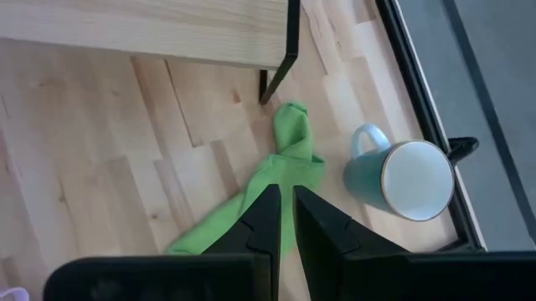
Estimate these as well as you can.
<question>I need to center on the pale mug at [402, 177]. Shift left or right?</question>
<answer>right</answer>
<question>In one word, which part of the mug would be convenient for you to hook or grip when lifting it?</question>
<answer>Handle</answer>
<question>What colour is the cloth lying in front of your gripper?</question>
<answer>Light green</answer>
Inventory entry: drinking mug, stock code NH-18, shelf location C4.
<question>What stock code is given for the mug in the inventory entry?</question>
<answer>The stock code given for the mug is NH-18.</answer>
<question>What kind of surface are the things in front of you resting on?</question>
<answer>They are resting on a light wooden surface made of joined strips.</answer>
